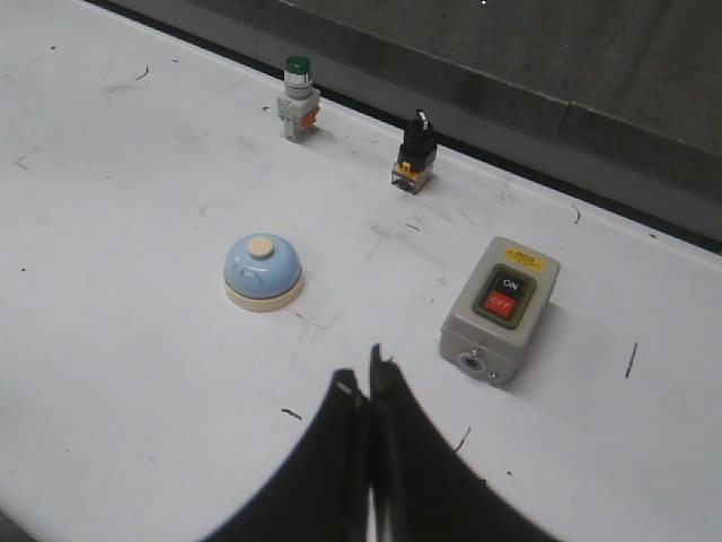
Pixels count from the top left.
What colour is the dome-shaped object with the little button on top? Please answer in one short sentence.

The dome is light blue.

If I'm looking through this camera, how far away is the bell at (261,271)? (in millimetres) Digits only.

414

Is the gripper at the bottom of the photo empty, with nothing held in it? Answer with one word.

Yes

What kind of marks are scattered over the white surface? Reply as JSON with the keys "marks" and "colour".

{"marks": "scuffs and short scratches", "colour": "dark"}

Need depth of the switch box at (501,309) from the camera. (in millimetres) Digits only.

382

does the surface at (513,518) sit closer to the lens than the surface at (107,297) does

Yep.

